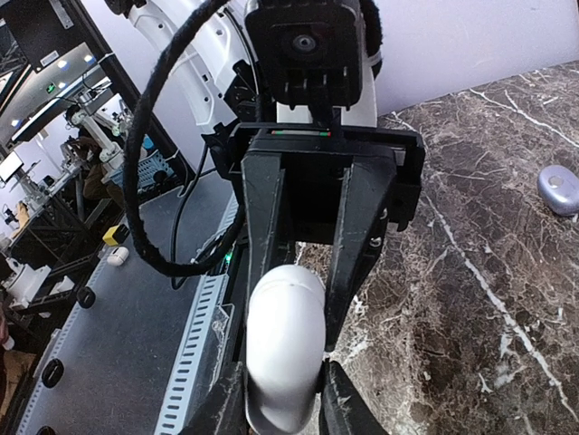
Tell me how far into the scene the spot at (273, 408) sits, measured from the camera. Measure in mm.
Around 82 millimeters.
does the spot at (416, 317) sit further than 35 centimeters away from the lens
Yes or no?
No.
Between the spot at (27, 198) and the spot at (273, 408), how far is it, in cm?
roughly 352.1 centimeters
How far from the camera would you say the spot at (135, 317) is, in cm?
Approximately 41.5 centimeters.
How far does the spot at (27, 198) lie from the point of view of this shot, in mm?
Close to 2446 millimeters.
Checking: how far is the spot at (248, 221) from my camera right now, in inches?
The camera is 5.0 inches from the spot at (248, 221).
